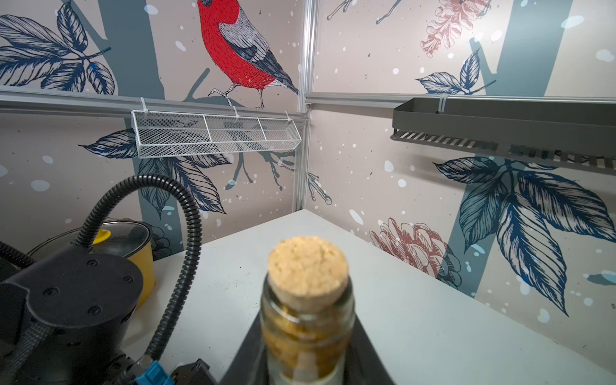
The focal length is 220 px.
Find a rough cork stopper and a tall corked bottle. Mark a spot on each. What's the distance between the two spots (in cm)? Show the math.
Rough cork stopper: pixel (306, 265), depth ≈ 6.3 cm
Tall corked bottle: pixel (306, 298), depth ≈ 5.6 cm
Offset in the image plane ≈ 0.6 cm
Depth offset = 6.3 − 5.6 = 0.7 cm
Total distance = √(offset in the image plane² + depth offset²) = √(0.6² + 0.7²) = 0.9 cm
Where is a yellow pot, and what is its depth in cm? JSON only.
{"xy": [125, 237], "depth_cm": 43.9}
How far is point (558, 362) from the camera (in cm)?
39.3
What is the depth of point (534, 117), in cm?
39.4
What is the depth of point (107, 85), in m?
0.460
